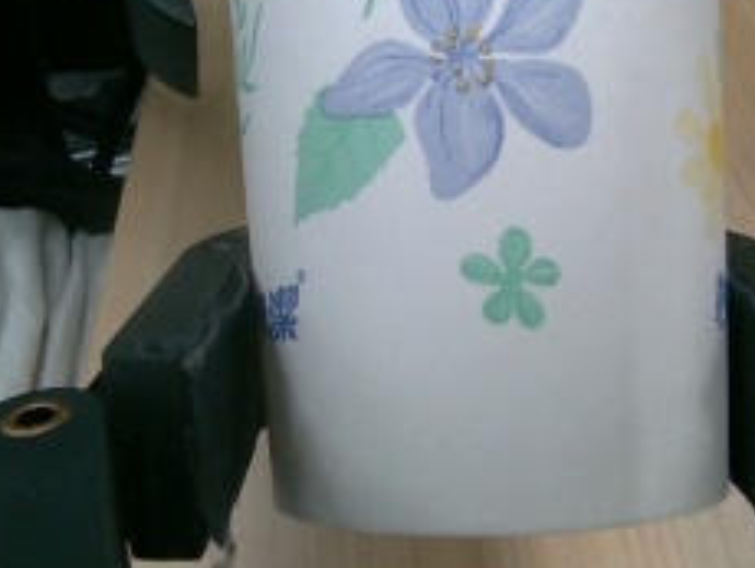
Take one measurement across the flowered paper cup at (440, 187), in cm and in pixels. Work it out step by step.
Real size ≈ 5.2 cm
Endpoints: (247, 194), (720, 179)
Size in pixels = √((720 − 247)² + (194 − 179)²) = 473 px
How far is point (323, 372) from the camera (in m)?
0.076
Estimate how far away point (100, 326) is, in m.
0.275
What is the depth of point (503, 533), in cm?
7.0
